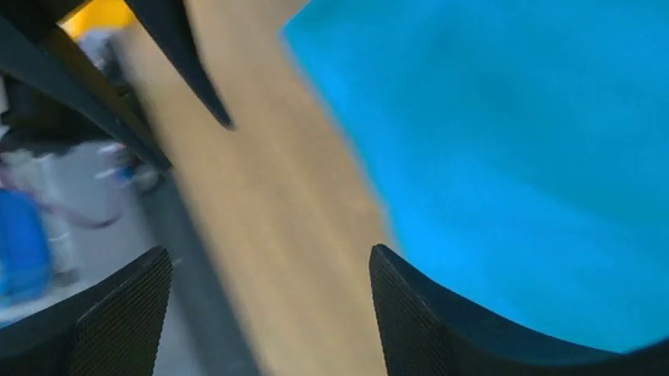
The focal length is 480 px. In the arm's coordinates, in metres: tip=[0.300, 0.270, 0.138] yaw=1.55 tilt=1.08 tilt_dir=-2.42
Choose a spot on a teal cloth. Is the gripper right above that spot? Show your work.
Teal cloth: pixel (487, 55)
Where the gripper would land: (473, 206)
Gap right in the image: about 0.007 m
Gap up in the image: about 0.066 m
Image right, in the arm's axes = (cos(yaw), sin(yaw)) = (cos(1.55), sin(1.55)) = (0.021, 1.000)
Image up, in the arm's axes = (-sin(yaw), cos(yaw)) = (-1.000, 0.021)
Move = gap right * image right + gap up * image up = 0.007 * (0.021, 1.000) + 0.066 * (-1.000, 0.021) = (-0.066, 0.008) m
Goal = tip + move = (0.300, 0.270) + (-0.066, 0.008) = (0.234, 0.278) m
Length of the move = sqrt((-0.066)^2 + 0.008^2) = 0.066 m
Lined up (within 0.02 m)? 0.066 >= 0.02, so no
